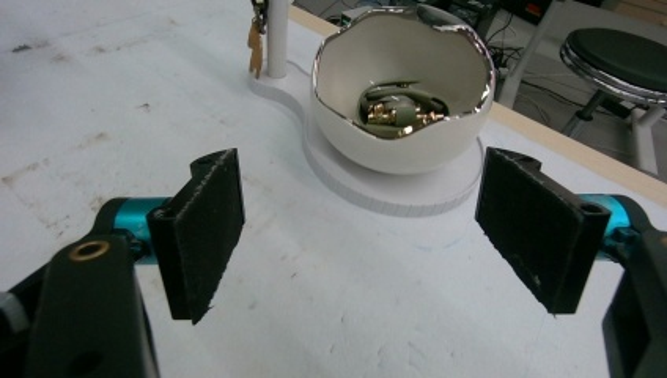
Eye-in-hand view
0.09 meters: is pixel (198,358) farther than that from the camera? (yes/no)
yes
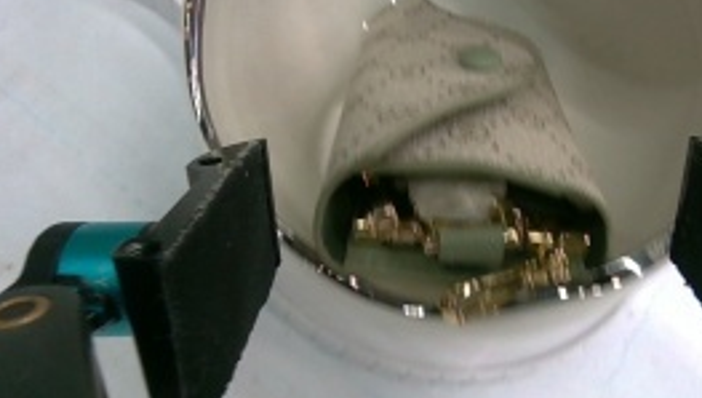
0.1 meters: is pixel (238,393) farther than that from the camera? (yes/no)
yes
